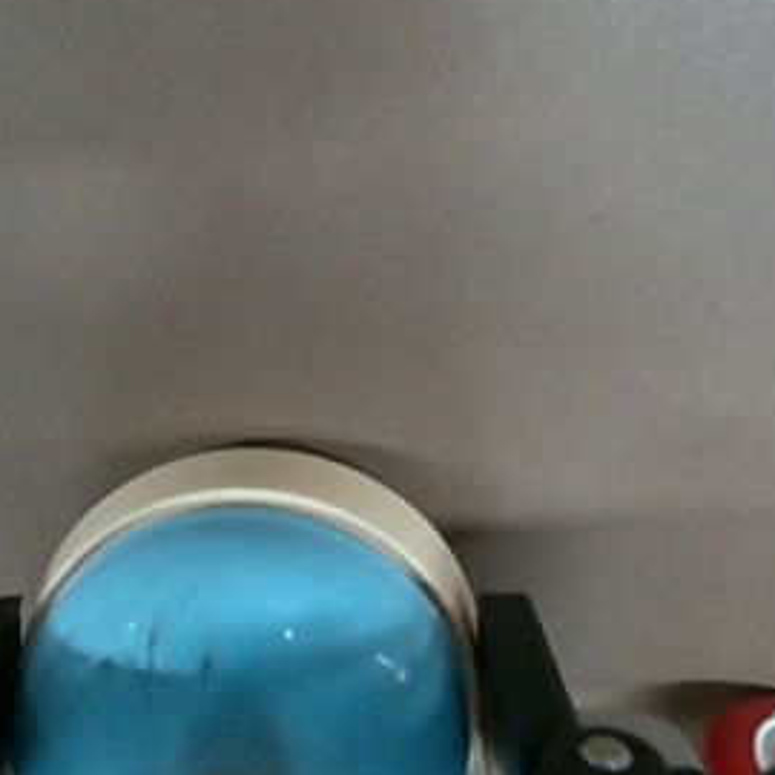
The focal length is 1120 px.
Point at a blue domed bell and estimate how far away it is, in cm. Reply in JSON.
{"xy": [242, 690], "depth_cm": 12.3}
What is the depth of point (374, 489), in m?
0.146
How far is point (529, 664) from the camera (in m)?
0.133
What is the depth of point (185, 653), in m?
0.124
